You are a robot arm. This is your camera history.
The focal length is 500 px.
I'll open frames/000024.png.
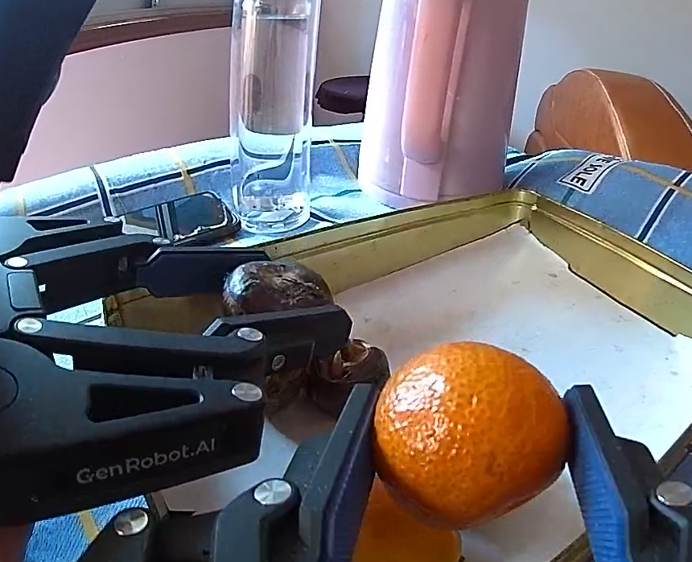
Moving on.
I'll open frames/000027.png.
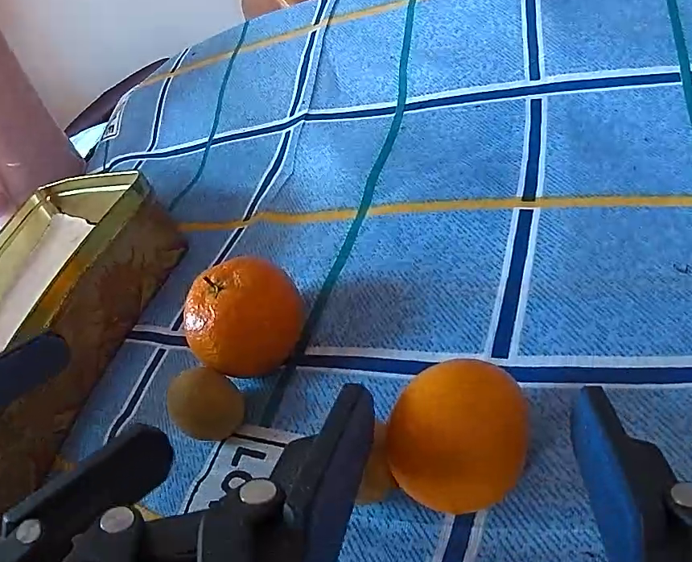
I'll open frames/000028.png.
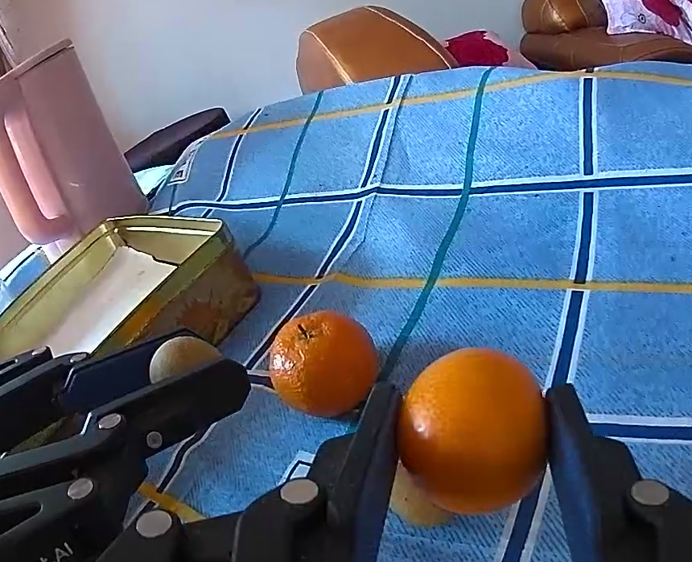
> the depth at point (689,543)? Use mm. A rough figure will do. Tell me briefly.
Measured from the camera, point (689,543) is 52 millimeters away.
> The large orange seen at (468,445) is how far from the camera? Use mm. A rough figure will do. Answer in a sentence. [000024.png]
The distance from the camera to the large orange seen at (468,445) is 90 millimeters.
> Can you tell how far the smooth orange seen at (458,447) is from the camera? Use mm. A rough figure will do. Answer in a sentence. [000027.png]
The image puts the smooth orange seen at (458,447) at a depth of 101 millimeters.
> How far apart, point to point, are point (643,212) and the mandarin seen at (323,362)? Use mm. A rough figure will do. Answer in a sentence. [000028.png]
The real-world distance between point (643,212) and the mandarin seen at (323,362) is approximately 181 millimeters.
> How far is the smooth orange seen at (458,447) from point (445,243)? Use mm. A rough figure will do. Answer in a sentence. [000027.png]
The smooth orange seen at (458,447) and point (445,243) are 107 millimeters apart.
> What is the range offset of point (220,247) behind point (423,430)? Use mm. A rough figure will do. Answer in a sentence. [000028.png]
From the viewpoint, point (220,247) is farther than point (423,430) by approximately 179 millimeters.
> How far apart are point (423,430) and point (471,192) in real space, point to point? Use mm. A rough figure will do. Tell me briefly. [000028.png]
The 3D distance between point (423,430) and point (471,192) comes to 219 millimeters.
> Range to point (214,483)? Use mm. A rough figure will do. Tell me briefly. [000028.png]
The z-distance from the camera to point (214,483) is 197 millimeters.
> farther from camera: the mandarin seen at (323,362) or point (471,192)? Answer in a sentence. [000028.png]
Of the mandarin seen at (323,362) and point (471,192), the one farther from the camera is point (471,192).
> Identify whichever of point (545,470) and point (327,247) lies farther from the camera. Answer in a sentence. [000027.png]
Depth comparison of point (545,470) and point (327,247): the farther is point (327,247).
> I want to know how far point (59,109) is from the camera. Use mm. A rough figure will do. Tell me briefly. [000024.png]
The image puts point (59,109) at a depth of 1150 millimeters.
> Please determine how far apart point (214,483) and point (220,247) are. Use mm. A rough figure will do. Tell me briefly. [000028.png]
The straight-line distance between point (214,483) and point (220,247) is 133 millimeters.
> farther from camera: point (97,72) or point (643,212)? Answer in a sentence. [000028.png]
As for point (97,72) and point (643,212), the farther away is point (97,72).
